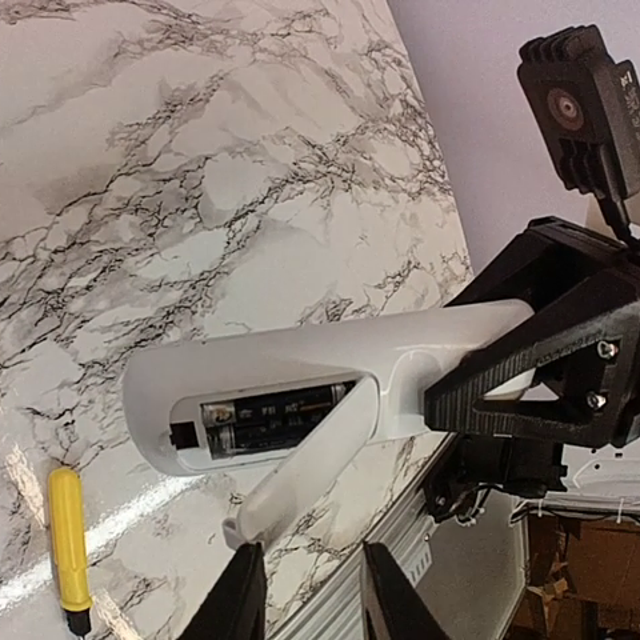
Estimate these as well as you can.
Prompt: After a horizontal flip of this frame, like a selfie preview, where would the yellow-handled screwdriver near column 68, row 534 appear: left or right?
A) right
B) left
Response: A

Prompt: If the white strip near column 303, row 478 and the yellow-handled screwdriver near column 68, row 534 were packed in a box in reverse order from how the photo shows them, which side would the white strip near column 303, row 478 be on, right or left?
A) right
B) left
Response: B

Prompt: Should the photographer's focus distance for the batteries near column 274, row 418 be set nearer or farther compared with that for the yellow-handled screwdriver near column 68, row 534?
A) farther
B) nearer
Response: B

